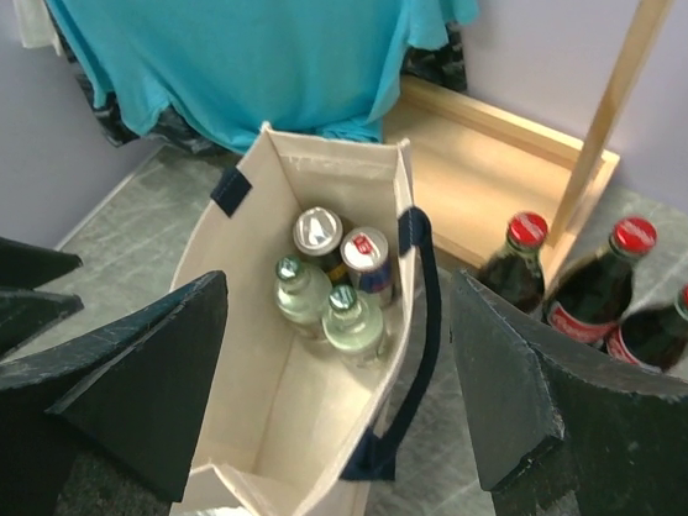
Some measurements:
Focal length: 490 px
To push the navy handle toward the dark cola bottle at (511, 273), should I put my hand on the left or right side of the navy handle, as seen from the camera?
left

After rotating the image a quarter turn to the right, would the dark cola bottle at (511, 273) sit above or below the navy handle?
below

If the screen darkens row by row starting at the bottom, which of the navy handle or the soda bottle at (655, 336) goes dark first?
the navy handle

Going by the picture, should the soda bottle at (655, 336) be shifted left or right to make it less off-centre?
left

